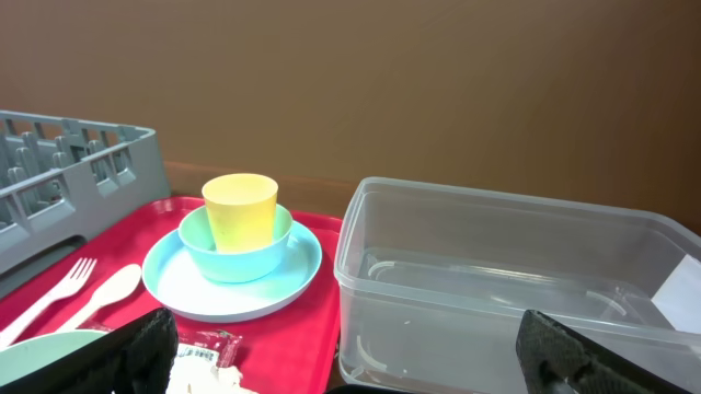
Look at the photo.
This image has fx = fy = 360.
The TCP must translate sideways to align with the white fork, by 0.272 meters left.
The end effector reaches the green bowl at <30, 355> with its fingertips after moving 0.212 meters left, 0.123 meters down and 0.097 meters forward.
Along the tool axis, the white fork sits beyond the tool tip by 0.199 meters.
